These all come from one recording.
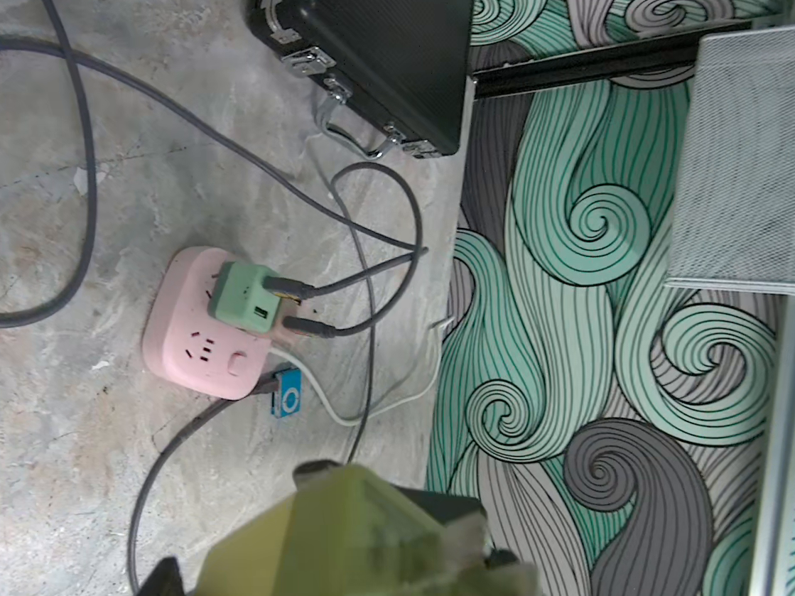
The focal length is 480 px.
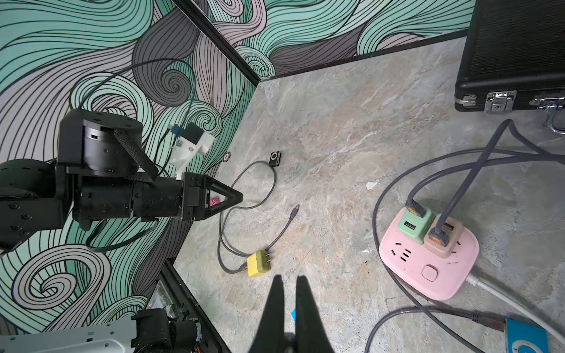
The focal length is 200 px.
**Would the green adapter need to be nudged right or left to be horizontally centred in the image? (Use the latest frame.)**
left

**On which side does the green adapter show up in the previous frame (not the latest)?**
left

